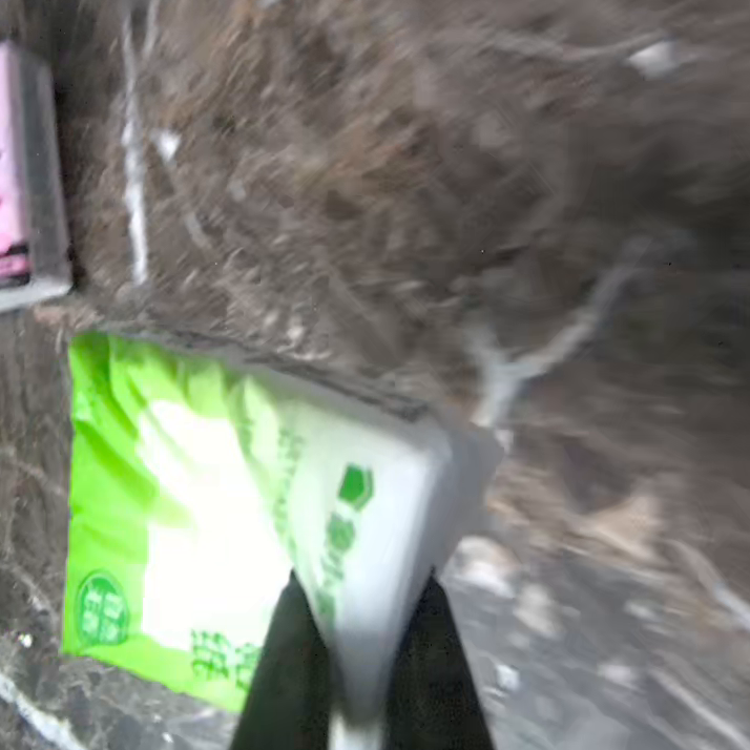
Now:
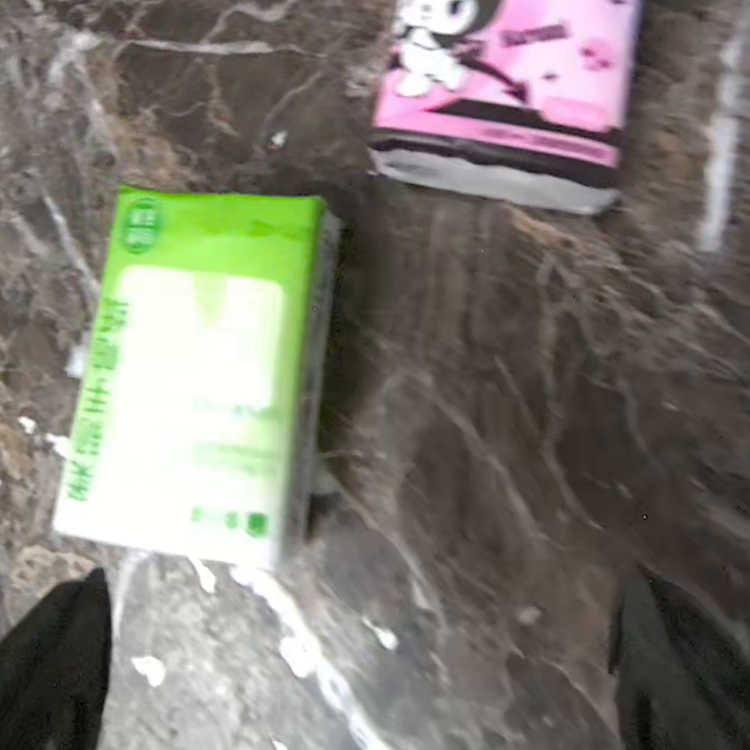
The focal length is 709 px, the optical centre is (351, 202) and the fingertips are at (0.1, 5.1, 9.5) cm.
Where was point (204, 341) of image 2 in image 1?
out of view
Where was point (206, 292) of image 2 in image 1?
out of view
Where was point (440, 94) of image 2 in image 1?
out of view
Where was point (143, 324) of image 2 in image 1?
out of view
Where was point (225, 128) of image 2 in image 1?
out of view
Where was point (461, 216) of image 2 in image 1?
[7, 327]
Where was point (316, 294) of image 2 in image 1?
out of view
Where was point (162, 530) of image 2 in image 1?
out of view
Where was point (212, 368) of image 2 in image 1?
out of view
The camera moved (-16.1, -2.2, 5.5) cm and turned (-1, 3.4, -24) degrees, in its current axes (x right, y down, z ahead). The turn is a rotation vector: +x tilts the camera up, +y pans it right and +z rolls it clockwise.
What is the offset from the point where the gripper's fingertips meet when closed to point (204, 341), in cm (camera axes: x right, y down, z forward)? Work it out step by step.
Match in image 1: out of view, so can't triangulate
Depth ≈ 15.0 cm
Right of the camera ≈ -3.1 cm
Down from the camera ≈ 2.7 cm
From the fingertips = (right, down, depth) - fingertips = (-3.1, 2.7, 15.0) - (0.1, 5.1, 9.5) = (-3.2, -2.4, 5.5) cm
Between the fingers? no
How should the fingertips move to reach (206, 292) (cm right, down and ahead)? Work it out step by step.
Match in image 1: out of view, so can't triangulate
Depth ≈ 15.3 cm
Right of the camera = (x - centre x) · depth / focal length = (206 - 351) · 15.3 / 709 = -3.1 cm
Down from the camera = (y - centre y) · depth / focal length = (292 - 202) · 15.3 / 709 = 1.9 cm
From the fingertips = (right, down, depth) - fingertips = (-3.1, 1.9, 15.3) - (0.1, 5.1, 9.5) = (-3.2, -3.2, 5.8) cm
Between the fingers? no
